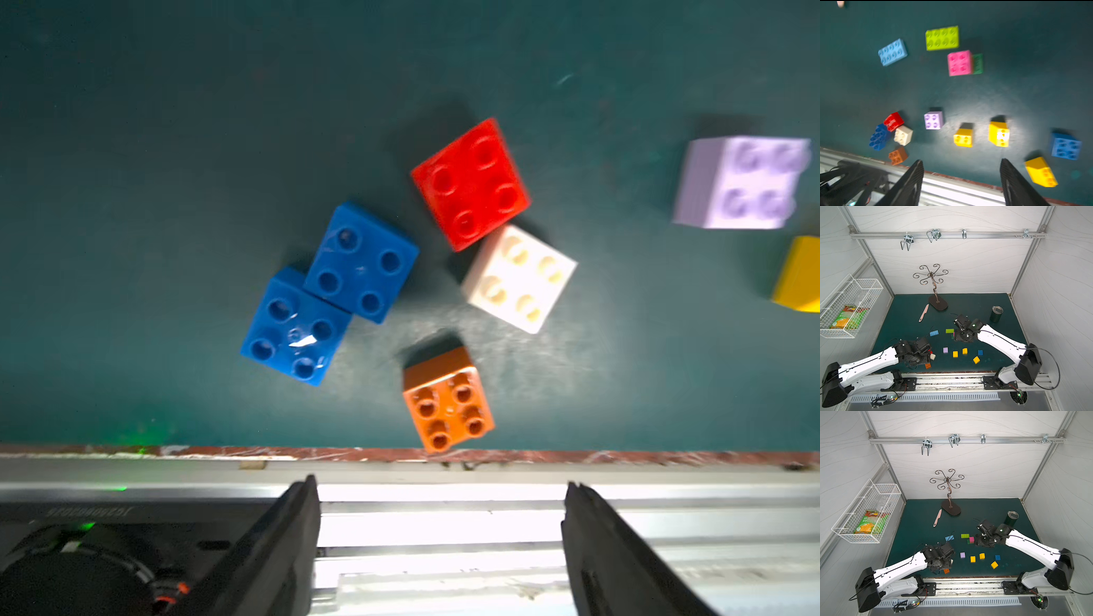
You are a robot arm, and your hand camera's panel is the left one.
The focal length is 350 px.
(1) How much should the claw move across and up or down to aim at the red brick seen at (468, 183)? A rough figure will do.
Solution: Right by 0 inches, up by 3 inches
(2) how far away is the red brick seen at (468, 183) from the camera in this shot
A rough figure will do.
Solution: 5 inches
